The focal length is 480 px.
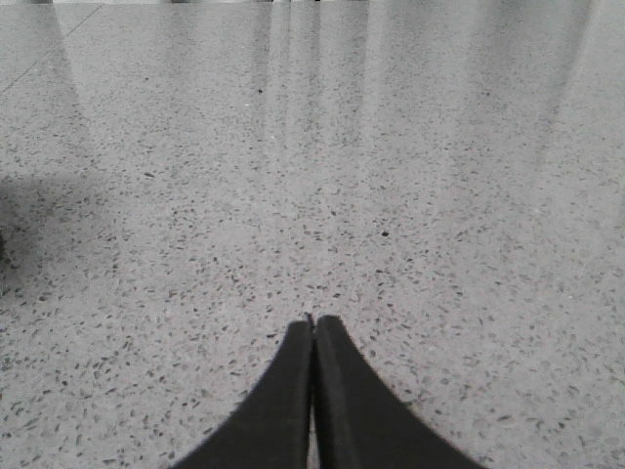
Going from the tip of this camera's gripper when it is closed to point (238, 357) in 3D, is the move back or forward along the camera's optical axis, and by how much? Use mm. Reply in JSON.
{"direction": "forward", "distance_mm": 45}

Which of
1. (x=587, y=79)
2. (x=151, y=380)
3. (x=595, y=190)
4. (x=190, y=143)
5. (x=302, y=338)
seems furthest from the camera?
(x=587, y=79)

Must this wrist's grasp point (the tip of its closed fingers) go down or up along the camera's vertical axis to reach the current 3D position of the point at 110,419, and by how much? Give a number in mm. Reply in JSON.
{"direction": "down", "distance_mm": 27}

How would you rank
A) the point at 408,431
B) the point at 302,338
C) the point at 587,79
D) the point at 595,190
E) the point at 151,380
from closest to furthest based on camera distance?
the point at 408,431 < the point at 302,338 < the point at 151,380 < the point at 595,190 < the point at 587,79

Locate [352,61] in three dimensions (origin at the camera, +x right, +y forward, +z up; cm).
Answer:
(2.9, 39.4, 13.4)

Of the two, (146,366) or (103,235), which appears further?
(103,235)

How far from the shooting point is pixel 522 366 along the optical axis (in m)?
0.160

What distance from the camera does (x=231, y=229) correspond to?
0.218 meters

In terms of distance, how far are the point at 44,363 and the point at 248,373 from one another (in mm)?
68

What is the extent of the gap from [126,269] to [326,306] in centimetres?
8.4

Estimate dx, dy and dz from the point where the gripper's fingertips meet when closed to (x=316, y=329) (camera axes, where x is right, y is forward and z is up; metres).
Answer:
(-0.001, -0.011, 0.008)

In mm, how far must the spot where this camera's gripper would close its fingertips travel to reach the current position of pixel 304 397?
38

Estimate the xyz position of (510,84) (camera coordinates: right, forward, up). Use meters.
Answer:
(0.142, 0.353, 0.102)

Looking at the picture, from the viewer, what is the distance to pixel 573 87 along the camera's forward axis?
349mm

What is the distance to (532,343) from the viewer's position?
16.8cm

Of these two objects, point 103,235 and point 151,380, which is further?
point 103,235

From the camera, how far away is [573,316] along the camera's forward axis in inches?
6.98

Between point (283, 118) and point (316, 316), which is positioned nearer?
point (316, 316)

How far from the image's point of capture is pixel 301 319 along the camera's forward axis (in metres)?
0.176

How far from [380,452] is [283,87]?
0.317 meters

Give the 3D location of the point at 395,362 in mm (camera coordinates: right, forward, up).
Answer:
(26, 161, -46)

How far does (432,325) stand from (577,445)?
0.055 m

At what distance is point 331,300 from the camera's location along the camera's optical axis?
183 mm

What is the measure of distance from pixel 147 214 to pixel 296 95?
15.6 centimetres

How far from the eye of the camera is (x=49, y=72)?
0.373 m

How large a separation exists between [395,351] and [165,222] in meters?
0.121

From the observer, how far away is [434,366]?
16.0 cm
